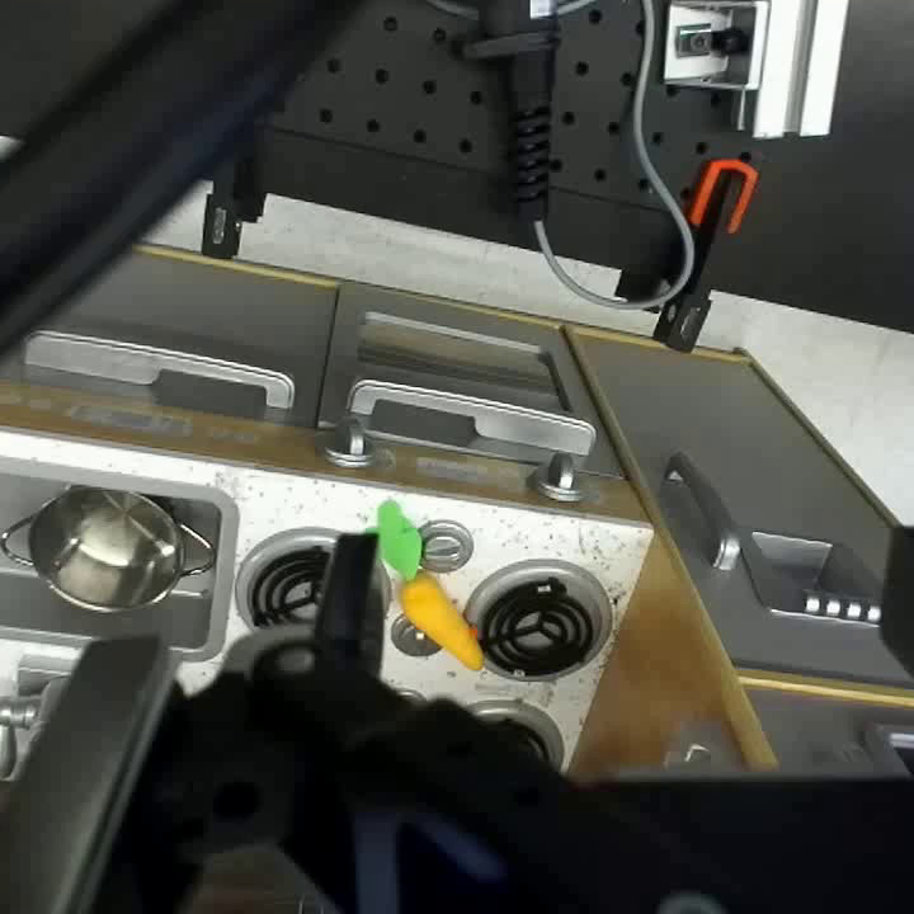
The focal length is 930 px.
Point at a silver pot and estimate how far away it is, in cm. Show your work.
Pixel: (102, 537)
Edge pixels: (47, 503), (168, 593)
Apparent size = sqrt((168 - 47)^2 + (593 - 503)^2) = 151 px
Physical size: about 12.9 cm
Depth = focal length * physical size / apparent size = 930 * 12.9 / 151 = 79.5 cm
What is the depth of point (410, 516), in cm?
78.4
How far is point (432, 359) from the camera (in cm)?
104.9
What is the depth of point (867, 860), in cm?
8.4
